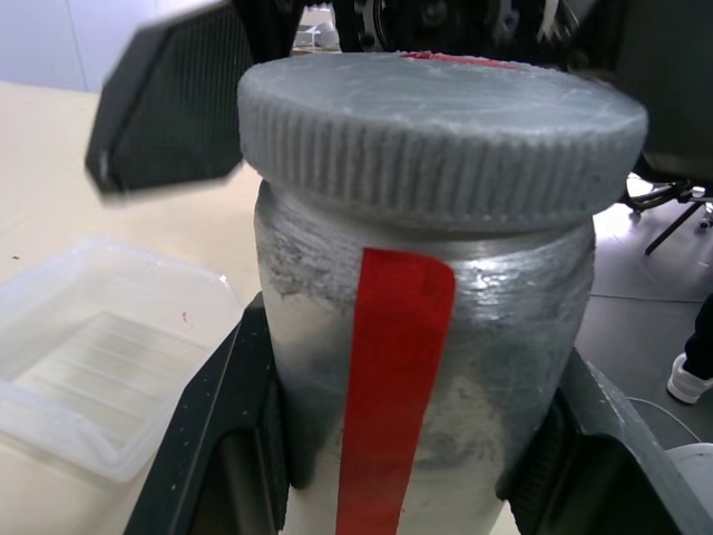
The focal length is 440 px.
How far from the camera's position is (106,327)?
0.930ft

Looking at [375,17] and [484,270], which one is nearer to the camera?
[484,270]

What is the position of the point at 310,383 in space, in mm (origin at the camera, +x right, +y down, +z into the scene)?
(-6, 15, 59)

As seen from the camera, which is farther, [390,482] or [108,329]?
[108,329]

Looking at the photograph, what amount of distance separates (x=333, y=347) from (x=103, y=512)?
0.199 metres

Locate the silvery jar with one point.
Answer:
(429, 380)

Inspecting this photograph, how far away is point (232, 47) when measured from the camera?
3.34 inches

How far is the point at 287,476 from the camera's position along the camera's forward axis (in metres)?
0.071

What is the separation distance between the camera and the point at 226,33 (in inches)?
3.24

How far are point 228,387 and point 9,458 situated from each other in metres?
0.216

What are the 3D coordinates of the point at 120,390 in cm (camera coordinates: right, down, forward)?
(-13.2, 6.8, 24.4)

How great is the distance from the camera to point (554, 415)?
0.061 m

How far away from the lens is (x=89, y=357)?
10.32 inches

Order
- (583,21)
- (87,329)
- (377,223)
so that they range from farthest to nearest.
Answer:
(87,329)
(583,21)
(377,223)

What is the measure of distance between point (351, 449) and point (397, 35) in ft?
0.356

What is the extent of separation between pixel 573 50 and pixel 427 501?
9.5cm

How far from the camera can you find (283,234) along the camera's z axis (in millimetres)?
57

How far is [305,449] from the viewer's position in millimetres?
66
